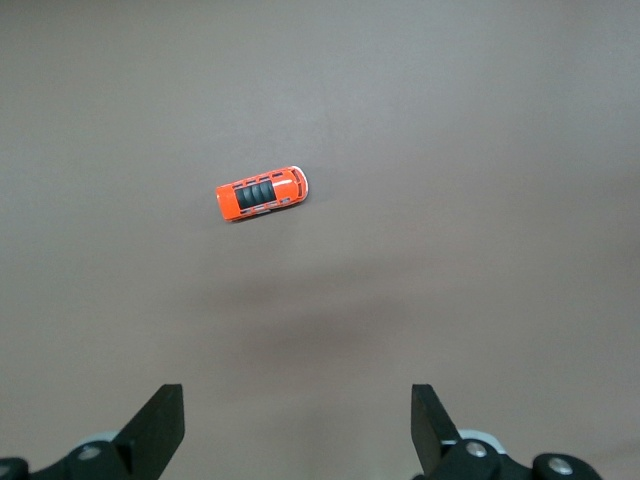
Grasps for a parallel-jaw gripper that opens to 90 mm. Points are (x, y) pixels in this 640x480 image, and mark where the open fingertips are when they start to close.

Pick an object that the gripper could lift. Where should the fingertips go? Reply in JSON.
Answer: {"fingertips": [[257, 167], [272, 216]]}

